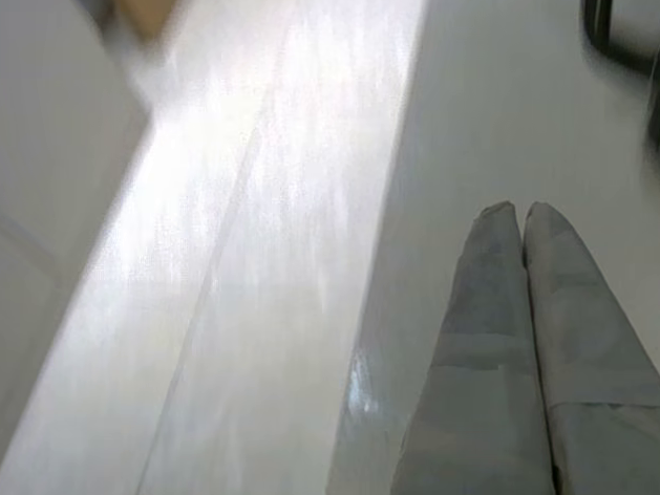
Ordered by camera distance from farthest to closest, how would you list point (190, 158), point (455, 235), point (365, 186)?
point (190, 158)
point (365, 186)
point (455, 235)

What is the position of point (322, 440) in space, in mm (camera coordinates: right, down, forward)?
(-10, 373, 1330)

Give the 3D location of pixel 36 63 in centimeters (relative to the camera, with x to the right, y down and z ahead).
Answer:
(-62.1, -39.7, 161.9)

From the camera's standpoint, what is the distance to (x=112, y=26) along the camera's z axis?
2.216 metres

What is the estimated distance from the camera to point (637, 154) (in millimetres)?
472

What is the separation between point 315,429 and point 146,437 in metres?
0.359

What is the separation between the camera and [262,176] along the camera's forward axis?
5.846 feet

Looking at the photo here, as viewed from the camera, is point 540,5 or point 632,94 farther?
point 540,5

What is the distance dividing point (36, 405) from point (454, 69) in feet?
4.429

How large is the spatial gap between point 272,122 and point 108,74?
0.408m

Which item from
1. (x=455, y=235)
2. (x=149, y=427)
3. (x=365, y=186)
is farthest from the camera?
(x=365, y=186)

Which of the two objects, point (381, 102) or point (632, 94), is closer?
point (632, 94)

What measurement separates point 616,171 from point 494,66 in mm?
148

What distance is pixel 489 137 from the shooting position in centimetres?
51.6

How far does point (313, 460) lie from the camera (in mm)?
1320

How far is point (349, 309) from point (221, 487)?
429mm

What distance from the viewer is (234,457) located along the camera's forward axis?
1381 mm

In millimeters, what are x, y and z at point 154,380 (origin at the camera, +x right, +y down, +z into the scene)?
(-363, 284, 1538)

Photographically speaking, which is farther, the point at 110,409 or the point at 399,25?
the point at 399,25

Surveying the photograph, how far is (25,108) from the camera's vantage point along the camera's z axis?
1600mm

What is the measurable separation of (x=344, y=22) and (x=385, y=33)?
5.72 inches

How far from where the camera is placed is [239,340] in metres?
1.528

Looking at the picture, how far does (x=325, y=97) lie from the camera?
189.5 cm
